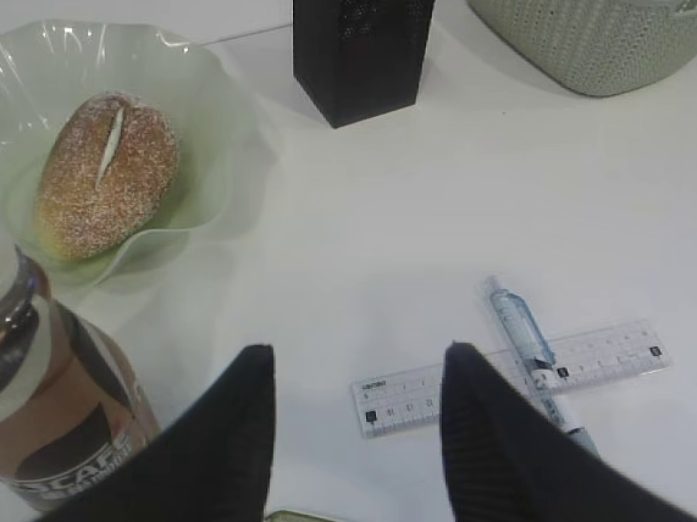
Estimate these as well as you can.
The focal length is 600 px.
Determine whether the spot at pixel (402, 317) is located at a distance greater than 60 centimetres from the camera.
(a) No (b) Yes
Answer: a
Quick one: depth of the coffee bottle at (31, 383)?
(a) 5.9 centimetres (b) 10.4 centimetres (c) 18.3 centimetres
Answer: c
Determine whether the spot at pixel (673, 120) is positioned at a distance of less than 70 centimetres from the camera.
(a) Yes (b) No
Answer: a
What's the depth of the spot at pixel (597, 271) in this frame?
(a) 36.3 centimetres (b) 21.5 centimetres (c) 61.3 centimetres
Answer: a
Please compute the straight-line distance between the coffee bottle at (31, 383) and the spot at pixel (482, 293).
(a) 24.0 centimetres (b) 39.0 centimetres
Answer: a
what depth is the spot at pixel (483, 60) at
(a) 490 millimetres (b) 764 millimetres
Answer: a
